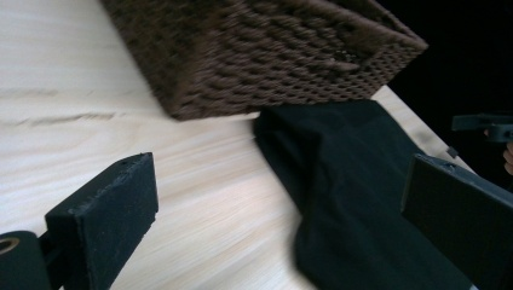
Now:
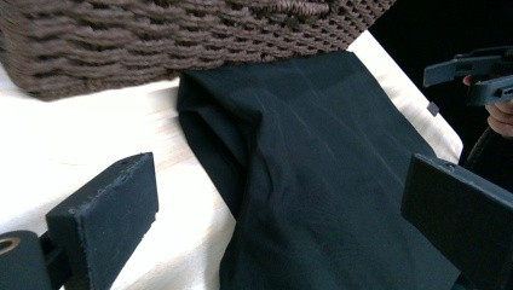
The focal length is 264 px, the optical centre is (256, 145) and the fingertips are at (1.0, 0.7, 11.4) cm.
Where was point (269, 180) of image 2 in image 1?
[328, 180]
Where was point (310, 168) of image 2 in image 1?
[355, 178]
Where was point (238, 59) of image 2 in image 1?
[292, 102]
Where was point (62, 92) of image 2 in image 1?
[188, 116]
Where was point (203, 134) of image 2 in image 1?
[275, 150]
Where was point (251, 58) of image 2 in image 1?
[300, 101]
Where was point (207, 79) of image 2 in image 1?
[280, 111]
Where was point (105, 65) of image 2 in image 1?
[217, 100]
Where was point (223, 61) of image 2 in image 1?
[282, 102]
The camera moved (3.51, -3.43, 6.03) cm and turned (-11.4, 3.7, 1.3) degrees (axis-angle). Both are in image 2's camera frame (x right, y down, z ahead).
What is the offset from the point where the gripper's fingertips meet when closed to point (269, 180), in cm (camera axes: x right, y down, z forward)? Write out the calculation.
In image 1: (328, 180)
Lens distortion: small
Corrected for the turn = (328, 180) rotated by (11.4, -3.7, -1.3) degrees = (310, 126)
Disparity in y = 126 - 180 = -54 px
Pixels from centre = 126 - 145 = -19 px
Depth = (focal length * move down - pixels from centre * move ahead) / disparity = (264 * (-3.43) - (-19) * 6.03) / (-54) = (-905.52 - (-114.57)) / (-54) = -790.95 / (-54) = 14.6 cm
Right of the camera = (x - centre x) * depth / focal length = (269 - 256) * 14.6 / 264 = 0.7 cm
Down from the camera = (y - centre y) * depth / focal length = (180 - 145) * 14.6 / 264 = 1.9 cm
Offset = (right, down, depth) - fingertips = (0.7, 1.9, 14.6) - (1.0, 0.7, 11.4) = (-0.3, 1.2, 3.2) cm
Between the fingers? no
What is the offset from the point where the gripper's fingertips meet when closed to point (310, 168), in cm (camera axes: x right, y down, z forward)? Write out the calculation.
In image 1: (355, 178)
Lens distortion: small
Corrected for the turn = (355, 178) rotated by (11.4, -3.7, -1.3) degrees = (336, 123)
Disparity in y = 123 - 168 = -45 px
Pixels from centre = 123 - 145 = -22 px
Depth = (focal length * move down - pixels from centre * move ahead) / disparity = (264 * (-3.43) - (-22) * 6.03) / (-45) = (-905.52 - (-132.66)) / (-45) = -772.86 / (-45) = 17.2 cm
Right of the camera = (x - centre x) * depth / focal length = (310 - 256) * 17.2 / 264 = 3.5 cm
Down from the camera = (y - centre y) * depth / focal length = (168 - 145) * 17.2 / 264 = 1.5 cm
Offset = (right, down, depth) - fingertips = (3.5, 1.5, 17.2) - (1.0, 0.7, 11.4) = (2.5, 0.8, 5.8) cm
Between the fingers? no
